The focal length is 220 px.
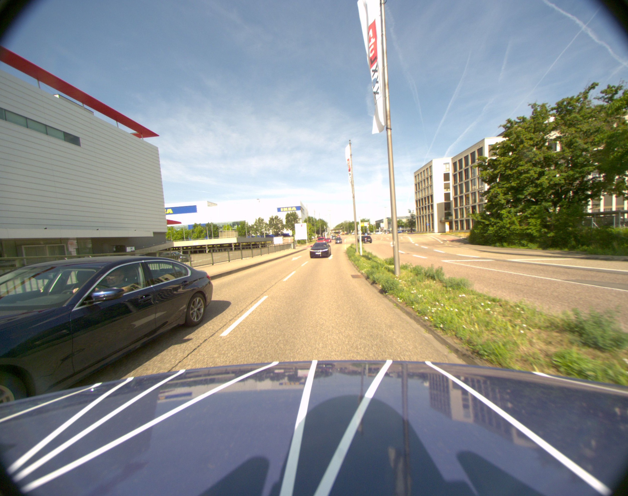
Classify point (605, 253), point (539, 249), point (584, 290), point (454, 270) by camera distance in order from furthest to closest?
point (539, 249) → point (605, 253) → point (454, 270) → point (584, 290)

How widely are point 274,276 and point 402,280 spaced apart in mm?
6841

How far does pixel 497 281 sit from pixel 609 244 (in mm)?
17827

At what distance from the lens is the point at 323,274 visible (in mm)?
11859

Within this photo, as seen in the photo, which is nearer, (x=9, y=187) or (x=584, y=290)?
(x=584, y=290)

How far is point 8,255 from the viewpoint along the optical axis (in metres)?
29.2

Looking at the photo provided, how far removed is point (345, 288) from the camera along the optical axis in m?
8.28

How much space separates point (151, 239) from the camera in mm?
52398

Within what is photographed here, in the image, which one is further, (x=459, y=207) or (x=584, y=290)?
(x=459, y=207)

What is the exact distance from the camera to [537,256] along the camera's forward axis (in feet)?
50.3

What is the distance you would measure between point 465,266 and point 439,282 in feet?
21.5

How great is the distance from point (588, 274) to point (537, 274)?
1.54 m

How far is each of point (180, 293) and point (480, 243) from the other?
3313 centimetres

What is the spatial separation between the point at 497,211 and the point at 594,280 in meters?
21.3

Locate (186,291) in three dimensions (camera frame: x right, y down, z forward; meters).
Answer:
(-2.49, 0.79, 4.27)

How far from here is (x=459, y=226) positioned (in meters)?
66.7

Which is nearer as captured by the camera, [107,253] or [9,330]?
[9,330]

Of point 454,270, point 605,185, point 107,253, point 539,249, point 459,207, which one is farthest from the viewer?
point 459,207

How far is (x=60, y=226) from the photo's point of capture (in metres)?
34.5

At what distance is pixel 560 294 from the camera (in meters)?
5.59

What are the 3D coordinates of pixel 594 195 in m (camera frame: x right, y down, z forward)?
(26.36, -5.17, 20.79)

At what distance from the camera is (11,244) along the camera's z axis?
29.6 metres

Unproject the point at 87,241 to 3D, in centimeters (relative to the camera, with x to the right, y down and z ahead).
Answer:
(-3989, -164, 3869)
